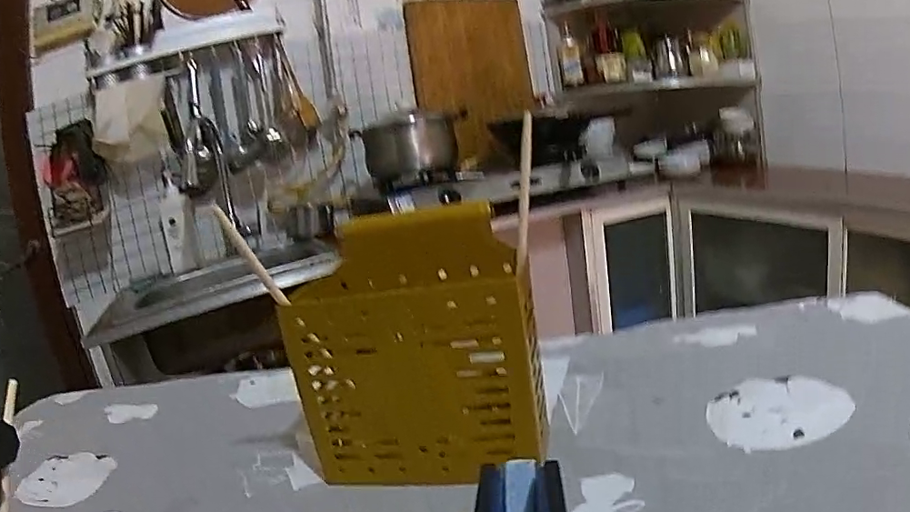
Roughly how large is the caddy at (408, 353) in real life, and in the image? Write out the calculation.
Real size ≈ 18.6 cm
Opposite edges: (393, 214), (424, 485)
Size in pixels = sqrt((424 - 393)^2 + (485 - 214)^2) = 273 px
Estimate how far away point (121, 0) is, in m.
1.082
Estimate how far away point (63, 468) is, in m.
0.392
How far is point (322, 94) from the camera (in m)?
1.531
